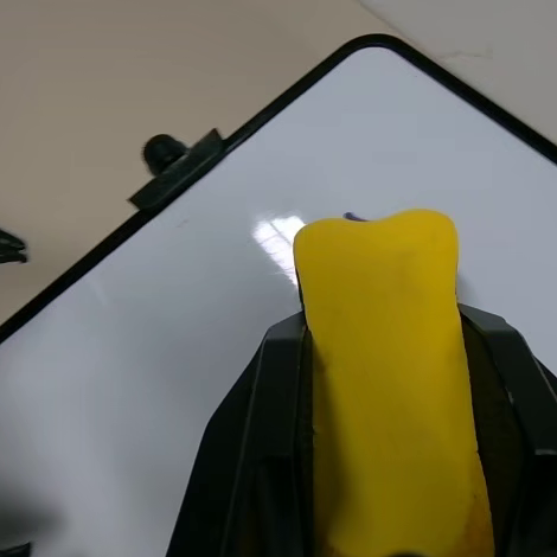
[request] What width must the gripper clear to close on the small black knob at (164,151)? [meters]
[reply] Best guess: 0.011 m.
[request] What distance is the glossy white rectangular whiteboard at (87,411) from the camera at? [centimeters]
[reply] Maybe 11.5 cm.
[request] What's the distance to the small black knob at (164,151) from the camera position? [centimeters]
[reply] Approximately 13.5 cm.
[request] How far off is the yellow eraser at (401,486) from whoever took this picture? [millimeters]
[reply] It's about 79 mm away.
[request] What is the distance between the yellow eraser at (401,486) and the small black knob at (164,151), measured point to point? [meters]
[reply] I'd say 0.110 m.
